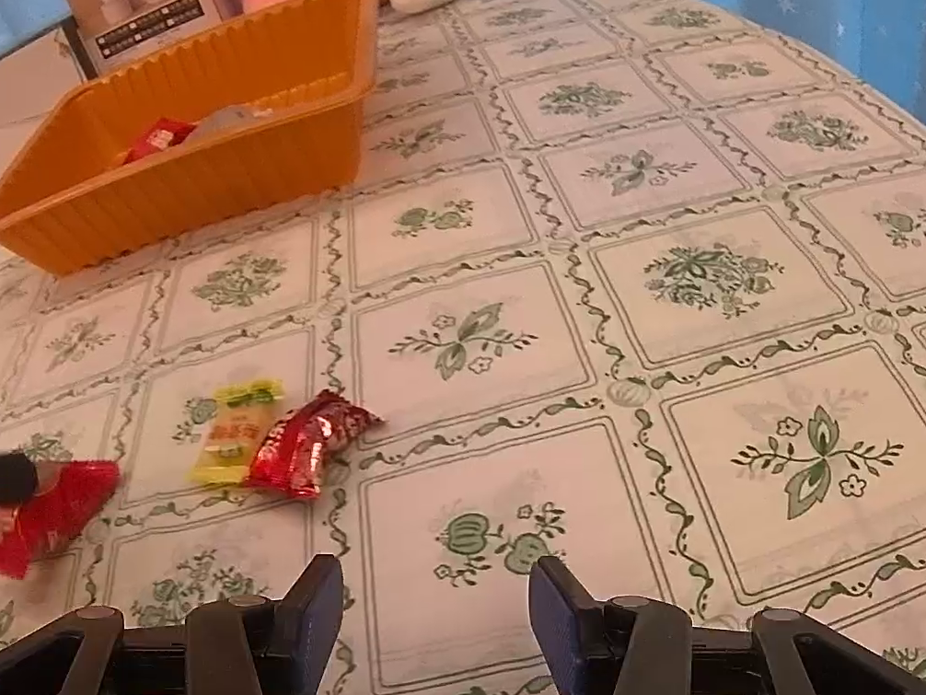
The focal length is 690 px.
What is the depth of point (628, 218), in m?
0.28
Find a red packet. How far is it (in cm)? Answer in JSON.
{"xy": [0, 540], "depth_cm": 21.9}
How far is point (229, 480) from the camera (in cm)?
23.4
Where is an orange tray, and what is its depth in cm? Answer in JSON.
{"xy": [66, 203], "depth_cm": 33.6}
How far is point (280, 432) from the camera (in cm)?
23.2
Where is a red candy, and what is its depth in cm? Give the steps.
Location: (291, 457)
Edge pixels: (272, 489), (345, 399)
Size in the image = sqrt((345 - 272)^2 + (489 - 399)^2) = 116 px
True size: about 4.0 cm
Depth = focal length * true size / size in the image = 690 * 4.0 / 116 = 23.8 cm
